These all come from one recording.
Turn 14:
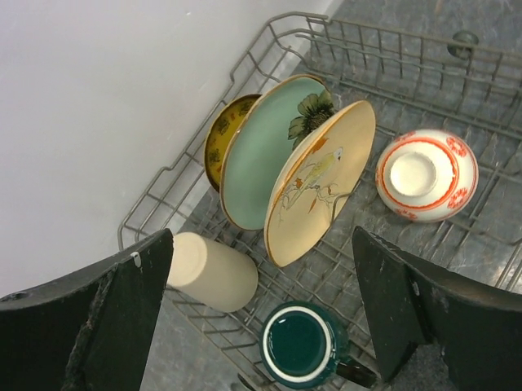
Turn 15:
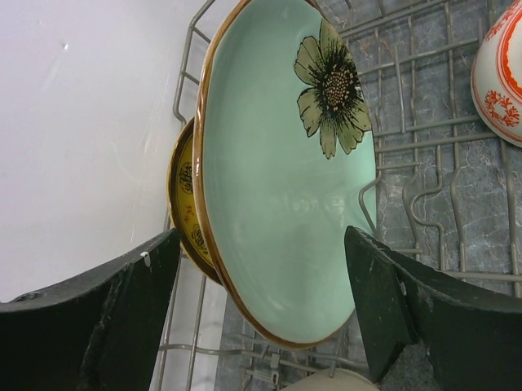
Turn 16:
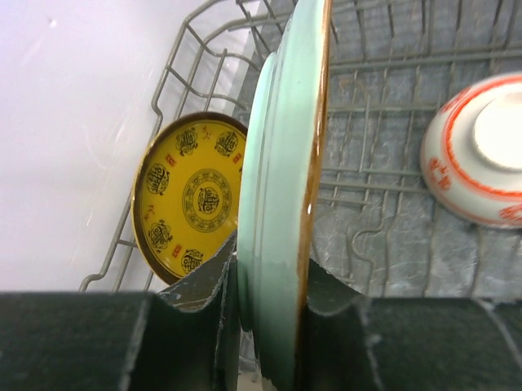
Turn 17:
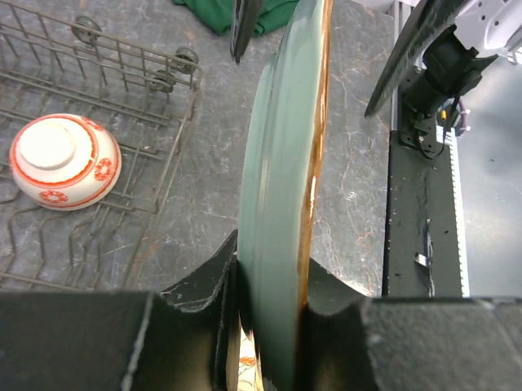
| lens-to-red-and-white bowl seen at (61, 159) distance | 320 mm. |
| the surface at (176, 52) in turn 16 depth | 347 mm. |
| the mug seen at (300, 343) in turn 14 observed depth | 315 mm. |
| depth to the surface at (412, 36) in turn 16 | 326 mm. |
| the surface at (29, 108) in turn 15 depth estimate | 233 mm. |
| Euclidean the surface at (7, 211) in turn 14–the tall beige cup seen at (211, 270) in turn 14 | 241 mm. |
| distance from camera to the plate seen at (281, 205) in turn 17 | 76 mm. |
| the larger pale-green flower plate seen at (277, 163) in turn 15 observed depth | 178 mm. |
